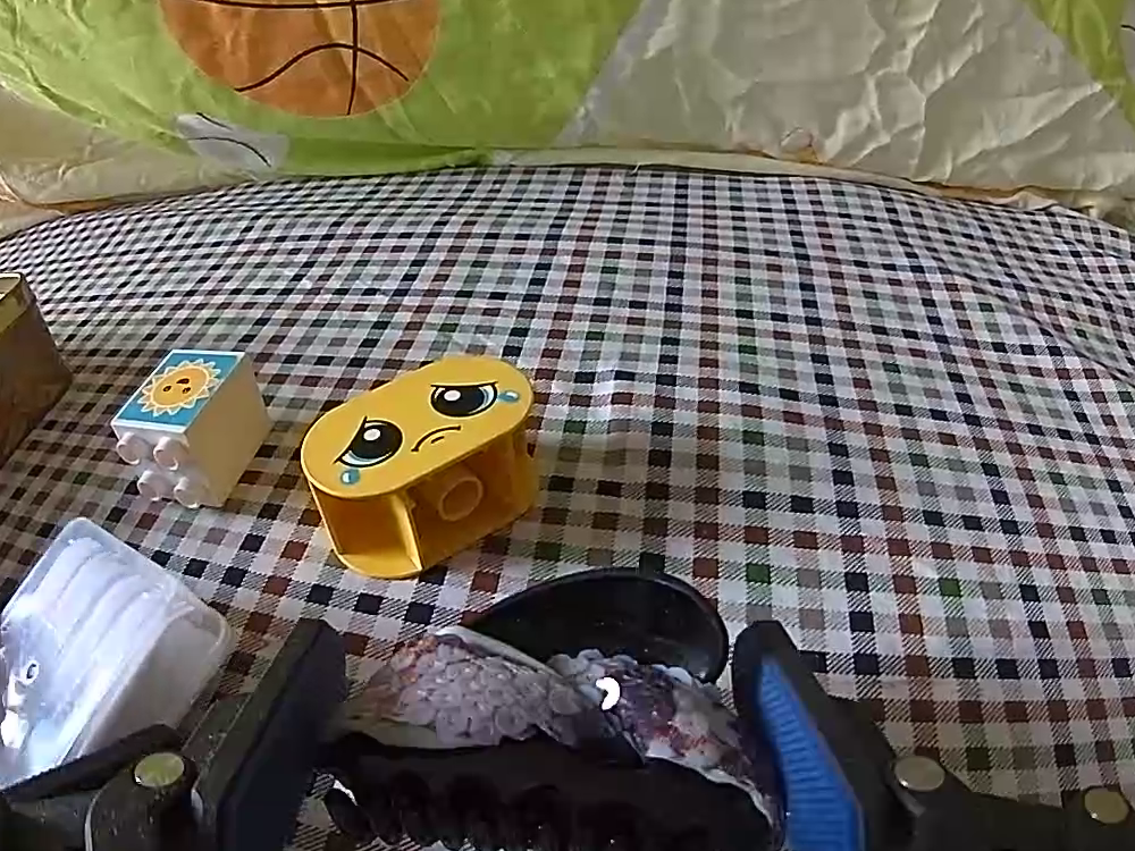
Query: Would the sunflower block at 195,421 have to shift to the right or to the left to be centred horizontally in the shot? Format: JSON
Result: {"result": "right"}
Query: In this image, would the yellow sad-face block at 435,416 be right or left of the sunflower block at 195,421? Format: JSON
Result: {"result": "right"}
